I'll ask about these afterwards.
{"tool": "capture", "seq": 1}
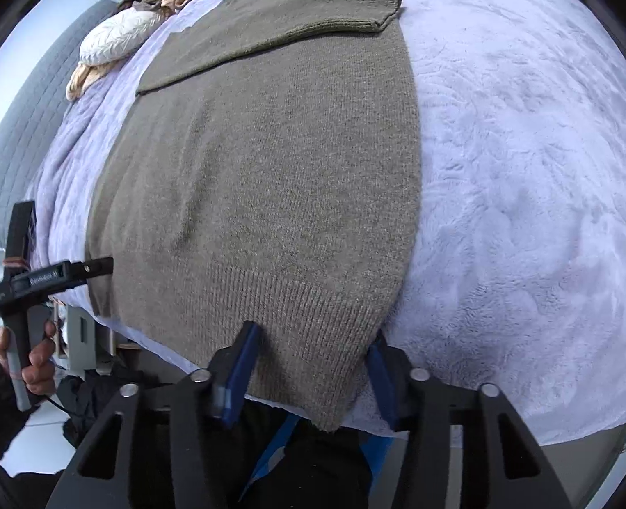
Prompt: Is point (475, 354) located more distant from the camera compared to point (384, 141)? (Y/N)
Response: N.

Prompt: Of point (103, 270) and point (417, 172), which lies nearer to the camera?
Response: Point (417, 172).

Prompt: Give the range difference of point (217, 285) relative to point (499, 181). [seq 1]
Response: 3.9 cm.

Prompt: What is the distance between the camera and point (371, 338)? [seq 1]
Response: 10.0 cm.

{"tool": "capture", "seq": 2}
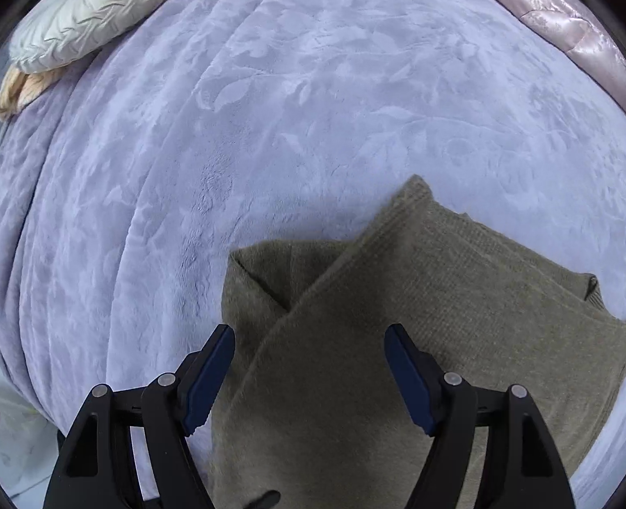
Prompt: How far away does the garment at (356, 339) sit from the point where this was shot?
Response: 13.2 cm.

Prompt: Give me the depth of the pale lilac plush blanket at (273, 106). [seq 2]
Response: 16.5 cm.

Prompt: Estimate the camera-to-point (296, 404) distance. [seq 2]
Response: 12.9 cm.

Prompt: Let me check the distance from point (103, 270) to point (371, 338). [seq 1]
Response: 24.1 cm.

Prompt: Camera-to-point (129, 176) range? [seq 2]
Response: 18.8 cm.

